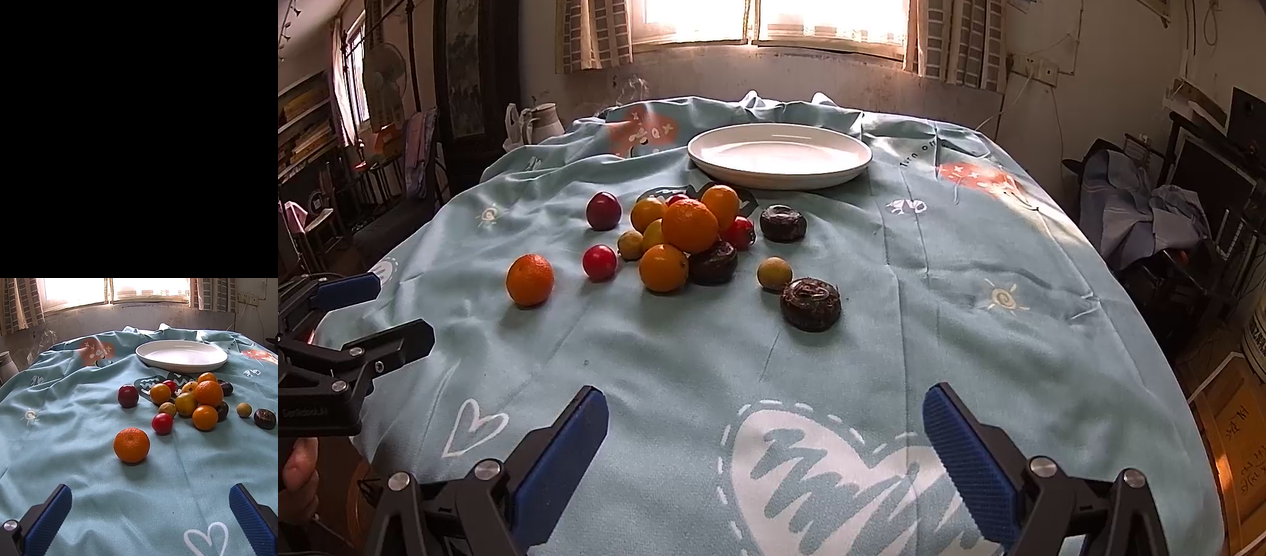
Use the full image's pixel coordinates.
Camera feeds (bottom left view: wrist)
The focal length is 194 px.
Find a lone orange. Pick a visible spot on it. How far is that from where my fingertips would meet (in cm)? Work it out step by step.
Where the fingertips would meet: pixel (149, 480), depth ~ 13.1 cm
Lone orange: pixel (131, 445), depth ~ 22.7 cm
Forward = object depth - fingertip depth = 22.7 - 13.1 = 9.6 cm
Right of the fingertips ~ -2.1 cm
Down from the fingertips ~ -1.7 cm
Total distance = sqrt(forward**2 + right**2 + down**2) = sqrt(9.6**2 + (-2.1)**2 + (-1.7)**2) = 10.0 cm
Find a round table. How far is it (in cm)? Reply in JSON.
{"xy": [87, 513], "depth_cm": 18.3}
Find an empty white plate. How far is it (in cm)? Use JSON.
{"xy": [182, 354], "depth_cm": 54.3}
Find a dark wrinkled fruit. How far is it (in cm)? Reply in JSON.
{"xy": [265, 418], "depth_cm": 28.0}
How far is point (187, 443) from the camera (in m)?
0.267
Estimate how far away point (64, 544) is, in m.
0.146
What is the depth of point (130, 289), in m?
1.025
